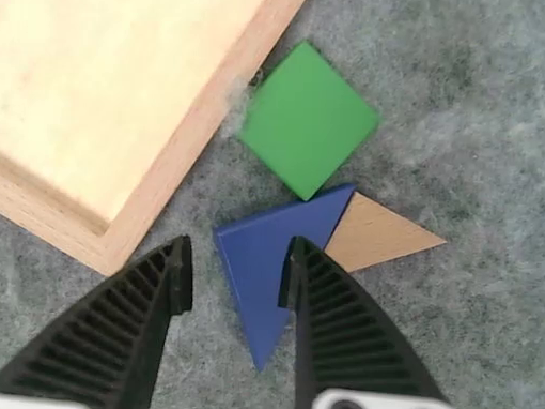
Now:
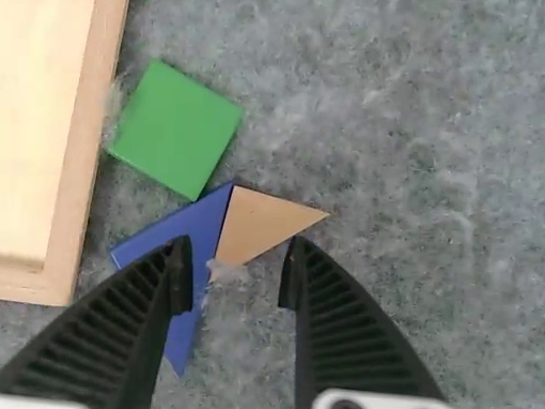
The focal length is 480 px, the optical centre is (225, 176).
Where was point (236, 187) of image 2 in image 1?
[357, 194]
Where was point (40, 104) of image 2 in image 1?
[174, 62]
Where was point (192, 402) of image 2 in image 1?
[259, 394]
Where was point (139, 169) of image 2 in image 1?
[257, 154]
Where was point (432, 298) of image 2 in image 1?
[515, 345]
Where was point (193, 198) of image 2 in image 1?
[306, 197]
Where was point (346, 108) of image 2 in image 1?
[486, 135]
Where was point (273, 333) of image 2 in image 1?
hidden
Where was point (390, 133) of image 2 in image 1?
[522, 170]
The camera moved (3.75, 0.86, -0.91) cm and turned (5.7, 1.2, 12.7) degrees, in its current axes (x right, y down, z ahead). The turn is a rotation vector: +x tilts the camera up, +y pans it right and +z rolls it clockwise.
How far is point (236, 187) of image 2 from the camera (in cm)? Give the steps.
Match in image 1: (357, 194)
Lens distortion: small
Corrected for the turn = (357, 194) rotated by (-5.7, -1.2, -12.7) degrees = (353, 213)
Disparity in x = 353 - 236 = 117 px
Pixels from centre = 353 - 225 = 128 px
Depth = (focal length * move right - pixels from centre * move ahead) / disparity = (480 * 3.75 - 128 * (-0.91)) / 117 = (1800 - (-116.48)) / 117 = 1916.48 / 117 = 16.4 cm
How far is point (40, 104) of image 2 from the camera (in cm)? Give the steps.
Match in image 1: (174, 62)
Lens distortion: small
Corrected for the turn = (174, 62) rotated by (-5.7, -1.2, -12.7) degrees = (147, 126)
Disparity in x = 147 - 40 = 107 px
Pixels from centre = 147 - 225 = -78 px
Depth = (focal length * move right - pixels from centre * move ahead) / disparity = (480 * 3.75 - (-78) * (-0.91)) / 107 = (1800 - 70.98) / 107 = 1729.02 / 107 = 16.2 cm
